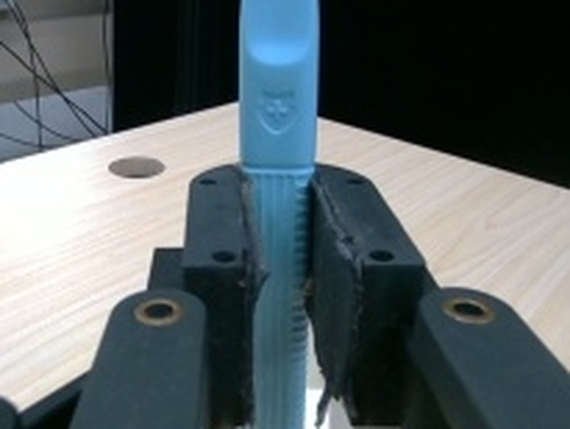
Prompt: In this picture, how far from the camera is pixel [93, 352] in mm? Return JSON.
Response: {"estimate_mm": 300}

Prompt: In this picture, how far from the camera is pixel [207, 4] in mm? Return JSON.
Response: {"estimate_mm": 1326}

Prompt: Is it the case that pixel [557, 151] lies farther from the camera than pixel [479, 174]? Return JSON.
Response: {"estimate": true}

